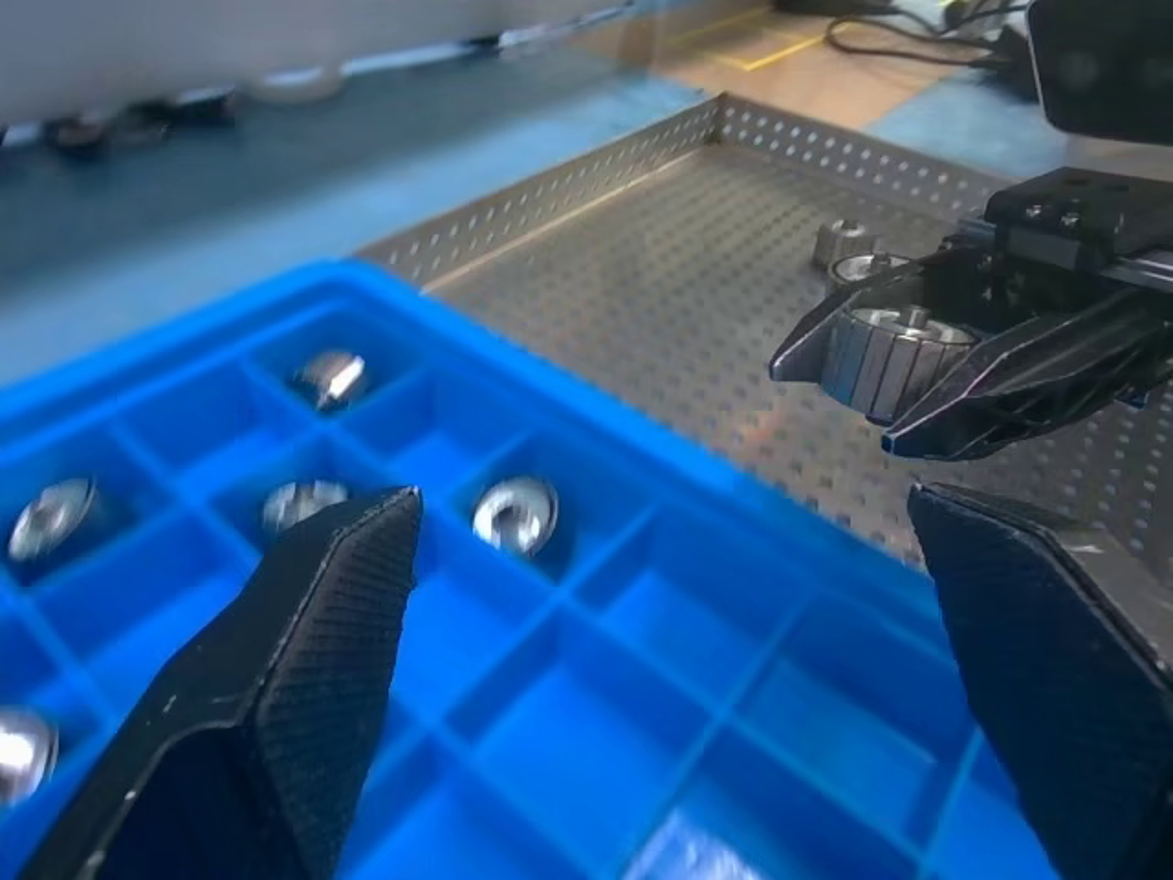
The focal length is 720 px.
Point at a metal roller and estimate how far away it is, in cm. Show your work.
Position in the image: (889, 356)
Edges: (859, 411), (918, 307)
Size in pixels = sqrt((918 - 859)**2 + (411 - 307)**2) = 120 px
Physical size ~ 3.0 cm
Depth = focal length * physical size / size in pixels = 720 * 3.0 / 120 = 18.0 cm
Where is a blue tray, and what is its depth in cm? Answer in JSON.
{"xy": [686, 723], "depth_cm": 19.7}
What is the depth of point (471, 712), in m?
0.197
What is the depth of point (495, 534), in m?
0.243
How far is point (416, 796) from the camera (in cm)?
18.9
